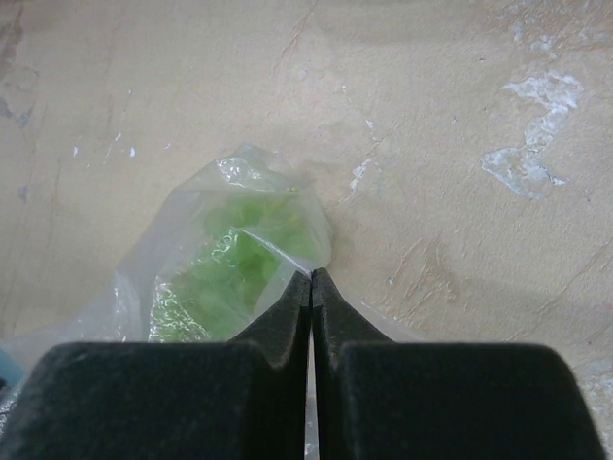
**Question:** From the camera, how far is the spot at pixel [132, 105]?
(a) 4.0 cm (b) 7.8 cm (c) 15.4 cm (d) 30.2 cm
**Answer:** d

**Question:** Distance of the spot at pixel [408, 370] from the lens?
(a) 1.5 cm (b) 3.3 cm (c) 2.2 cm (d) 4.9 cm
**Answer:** b

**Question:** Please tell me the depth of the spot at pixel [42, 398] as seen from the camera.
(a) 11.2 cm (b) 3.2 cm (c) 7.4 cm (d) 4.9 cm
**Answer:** b

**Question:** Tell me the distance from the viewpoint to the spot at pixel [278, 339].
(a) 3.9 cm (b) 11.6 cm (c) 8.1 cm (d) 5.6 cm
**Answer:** c

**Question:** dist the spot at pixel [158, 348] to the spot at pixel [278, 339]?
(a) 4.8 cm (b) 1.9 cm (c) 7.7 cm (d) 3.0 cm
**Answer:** a

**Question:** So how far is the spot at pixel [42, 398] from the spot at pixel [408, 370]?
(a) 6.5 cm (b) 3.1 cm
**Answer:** b

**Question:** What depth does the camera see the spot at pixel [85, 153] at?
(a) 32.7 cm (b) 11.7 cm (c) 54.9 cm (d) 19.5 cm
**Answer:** a

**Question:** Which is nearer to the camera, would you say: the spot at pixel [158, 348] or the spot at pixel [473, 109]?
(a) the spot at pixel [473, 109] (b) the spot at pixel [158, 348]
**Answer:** b

